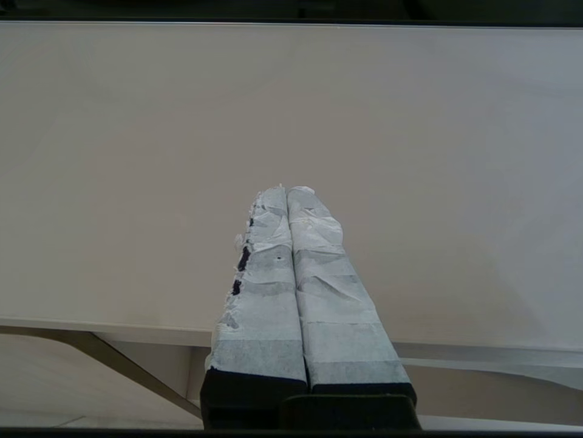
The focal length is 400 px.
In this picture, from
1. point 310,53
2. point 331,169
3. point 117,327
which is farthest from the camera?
point 310,53

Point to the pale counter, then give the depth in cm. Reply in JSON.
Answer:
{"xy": [107, 152], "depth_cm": 27.6}

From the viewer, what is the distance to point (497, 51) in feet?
1.162

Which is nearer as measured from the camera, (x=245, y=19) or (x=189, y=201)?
(x=189, y=201)

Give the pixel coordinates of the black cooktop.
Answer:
(252,11)

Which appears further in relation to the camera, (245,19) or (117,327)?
(245,19)

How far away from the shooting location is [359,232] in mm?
254

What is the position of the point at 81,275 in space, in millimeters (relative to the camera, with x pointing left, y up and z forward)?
(128, -34, 228)

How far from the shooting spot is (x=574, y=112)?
1.048ft

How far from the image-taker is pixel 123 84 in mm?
311

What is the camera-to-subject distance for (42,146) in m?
0.275

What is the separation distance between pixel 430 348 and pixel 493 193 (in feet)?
0.389

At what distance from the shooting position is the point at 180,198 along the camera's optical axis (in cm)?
26.0

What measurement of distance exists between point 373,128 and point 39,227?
24.3 centimetres

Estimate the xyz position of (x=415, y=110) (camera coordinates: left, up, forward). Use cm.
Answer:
(-9.4, 8.3, 31.2)

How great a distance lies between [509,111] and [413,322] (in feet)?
0.631

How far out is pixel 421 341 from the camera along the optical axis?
0.221m

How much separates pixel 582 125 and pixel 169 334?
1.077 ft

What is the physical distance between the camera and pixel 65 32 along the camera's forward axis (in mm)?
340
